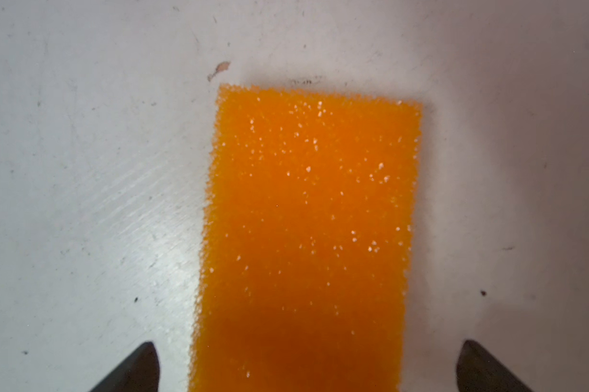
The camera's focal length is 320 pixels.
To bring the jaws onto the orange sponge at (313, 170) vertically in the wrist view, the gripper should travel 35 millimeters up.
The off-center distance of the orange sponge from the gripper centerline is 2 millimeters to the right.
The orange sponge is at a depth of 124 millimeters.
